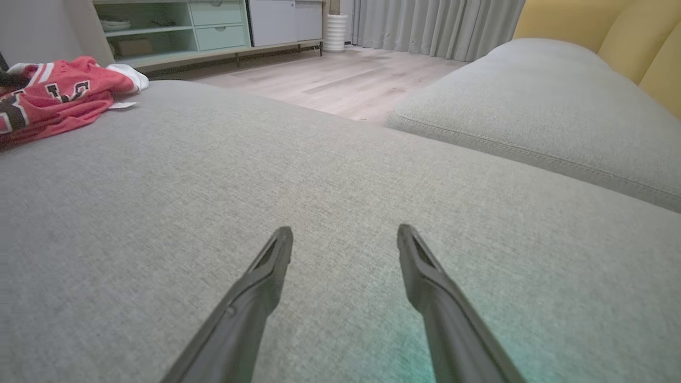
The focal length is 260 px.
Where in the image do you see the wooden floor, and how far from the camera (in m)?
[345,80], 2.025 m

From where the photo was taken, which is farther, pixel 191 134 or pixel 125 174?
pixel 191 134

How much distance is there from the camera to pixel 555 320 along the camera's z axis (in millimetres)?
111

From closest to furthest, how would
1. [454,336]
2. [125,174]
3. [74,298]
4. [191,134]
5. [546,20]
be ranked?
[454,336]
[74,298]
[125,174]
[191,134]
[546,20]

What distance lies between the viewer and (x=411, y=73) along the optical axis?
233.0cm

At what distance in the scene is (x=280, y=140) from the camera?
242 millimetres

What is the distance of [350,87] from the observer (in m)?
1.859

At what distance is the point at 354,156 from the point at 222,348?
185 millimetres

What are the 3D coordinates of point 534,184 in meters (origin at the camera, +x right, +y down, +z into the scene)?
(0.160, -0.023, 0.213)

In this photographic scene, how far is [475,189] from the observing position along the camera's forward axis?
19.3 centimetres

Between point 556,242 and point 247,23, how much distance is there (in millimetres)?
2494

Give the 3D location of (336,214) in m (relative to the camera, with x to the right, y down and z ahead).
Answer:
(-0.003, 0.001, 0.159)

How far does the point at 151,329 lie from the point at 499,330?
0.143m

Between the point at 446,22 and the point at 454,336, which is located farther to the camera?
the point at 446,22

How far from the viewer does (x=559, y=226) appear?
16.3 centimetres

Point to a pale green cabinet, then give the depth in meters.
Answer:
[213, 26], 1.794 meters

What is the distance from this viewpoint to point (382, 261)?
5.19 inches

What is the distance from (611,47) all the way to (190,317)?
236.2 cm

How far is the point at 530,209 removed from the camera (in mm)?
176
